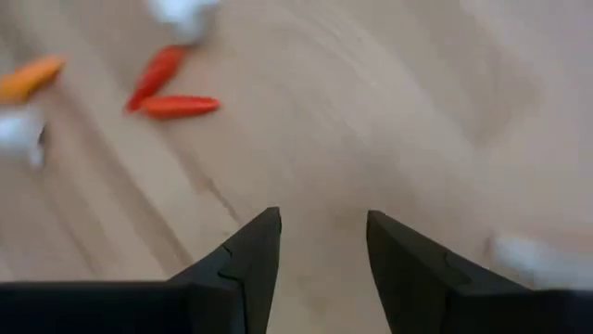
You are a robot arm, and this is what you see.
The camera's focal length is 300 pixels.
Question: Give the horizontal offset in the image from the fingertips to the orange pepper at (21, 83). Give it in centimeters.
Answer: 22.2 centimeters left

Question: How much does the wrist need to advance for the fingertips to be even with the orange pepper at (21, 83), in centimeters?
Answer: 13.9 centimeters

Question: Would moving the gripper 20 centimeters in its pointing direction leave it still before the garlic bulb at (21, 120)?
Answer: no

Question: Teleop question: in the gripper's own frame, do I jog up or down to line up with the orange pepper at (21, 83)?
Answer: up

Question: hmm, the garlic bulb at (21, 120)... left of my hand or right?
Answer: left

